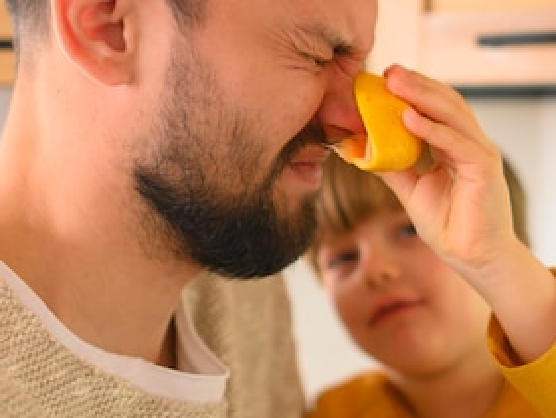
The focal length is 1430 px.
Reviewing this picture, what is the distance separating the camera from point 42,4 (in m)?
1.04

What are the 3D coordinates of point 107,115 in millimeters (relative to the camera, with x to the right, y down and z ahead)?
(-121, -66, 1023)

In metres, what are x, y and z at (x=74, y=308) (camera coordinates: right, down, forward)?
(-0.14, 0.07, 1.02)

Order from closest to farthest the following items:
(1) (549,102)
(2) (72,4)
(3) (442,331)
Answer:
(2) (72,4) → (3) (442,331) → (1) (549,102)

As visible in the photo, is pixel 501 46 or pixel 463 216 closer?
pixel 463 216

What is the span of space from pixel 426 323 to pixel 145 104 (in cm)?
44

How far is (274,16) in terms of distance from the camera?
1007 millimetres

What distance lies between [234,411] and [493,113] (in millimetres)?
897

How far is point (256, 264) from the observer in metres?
1.05

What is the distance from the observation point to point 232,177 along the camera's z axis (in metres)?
1.03

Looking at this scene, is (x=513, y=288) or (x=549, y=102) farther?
(x=549, y=102)

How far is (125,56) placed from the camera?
1013 millimetres

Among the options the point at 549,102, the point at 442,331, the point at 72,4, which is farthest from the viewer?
the point at 549,102

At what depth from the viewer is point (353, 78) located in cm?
107

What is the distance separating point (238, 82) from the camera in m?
1.01

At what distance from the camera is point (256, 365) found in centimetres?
138

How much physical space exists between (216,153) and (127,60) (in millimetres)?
90

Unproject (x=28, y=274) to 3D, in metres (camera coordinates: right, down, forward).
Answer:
(-0.17, 0.05, 1.01)

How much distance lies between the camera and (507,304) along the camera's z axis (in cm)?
109

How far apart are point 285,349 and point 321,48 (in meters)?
0.53

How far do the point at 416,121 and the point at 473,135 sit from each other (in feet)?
0.18

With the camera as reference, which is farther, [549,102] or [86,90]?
[549,102]

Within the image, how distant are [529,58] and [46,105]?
57cm
